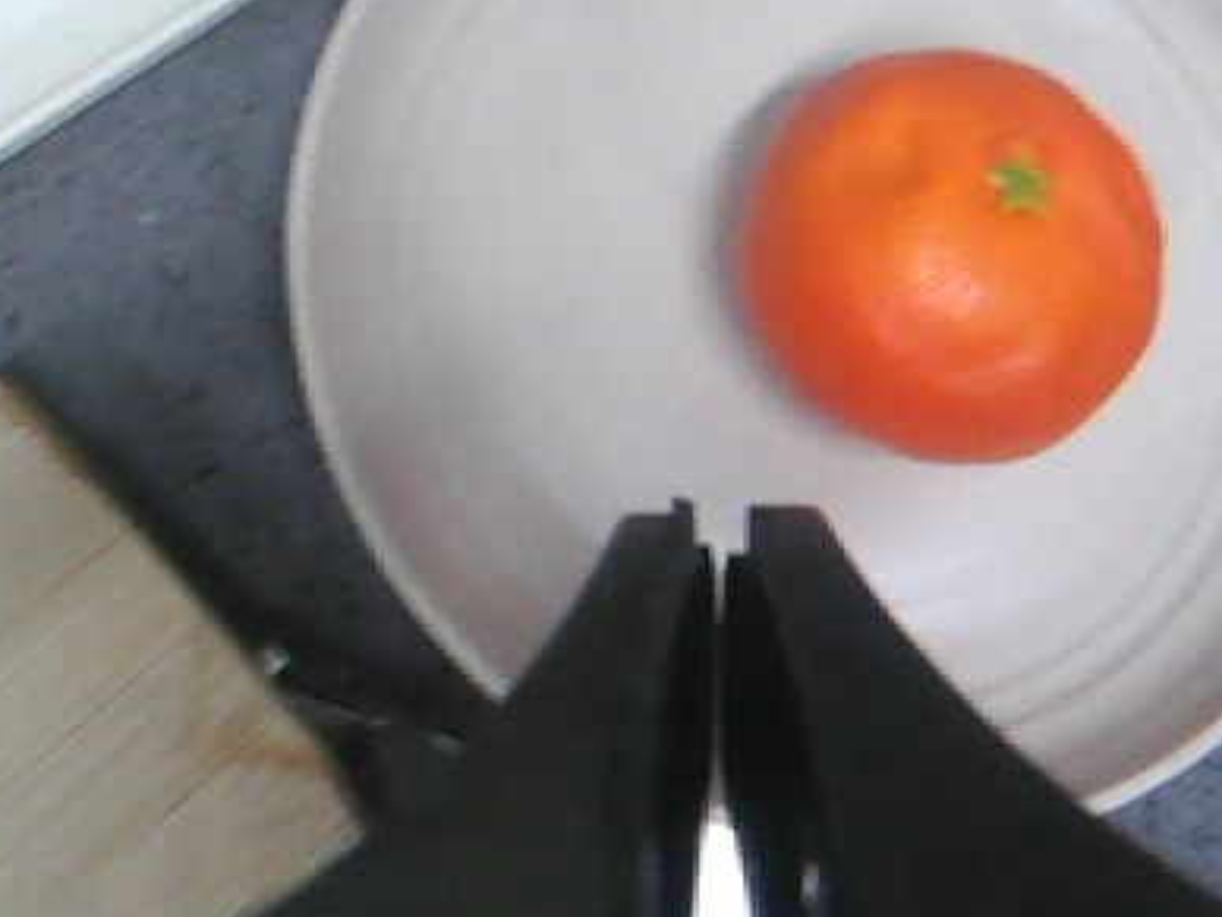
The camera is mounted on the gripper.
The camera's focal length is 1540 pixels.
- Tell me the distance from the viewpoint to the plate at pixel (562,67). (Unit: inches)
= 11.2
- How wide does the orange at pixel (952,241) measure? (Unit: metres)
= 0.068
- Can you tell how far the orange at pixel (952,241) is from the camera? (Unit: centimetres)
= 23.7
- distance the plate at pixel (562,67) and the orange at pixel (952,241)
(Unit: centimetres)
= 8.7
